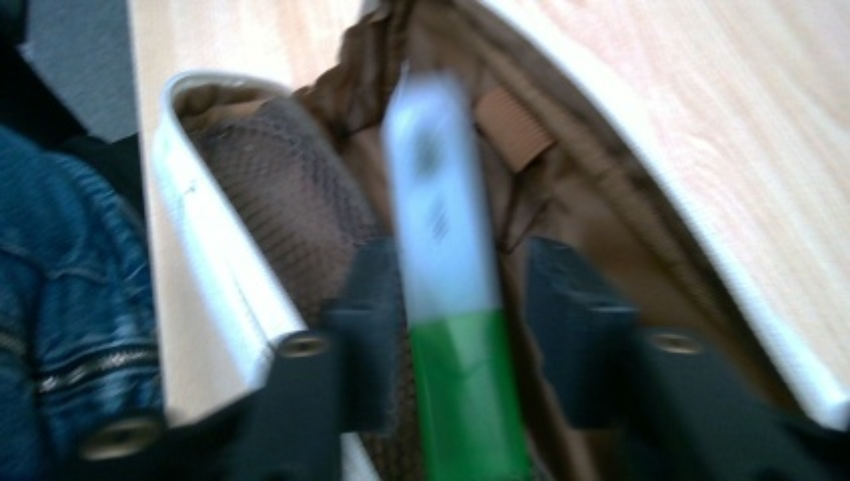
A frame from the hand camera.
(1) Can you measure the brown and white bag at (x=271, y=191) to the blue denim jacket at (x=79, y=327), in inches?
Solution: about 5.8 in
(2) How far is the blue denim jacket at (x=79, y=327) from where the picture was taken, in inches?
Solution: about 8.2 in
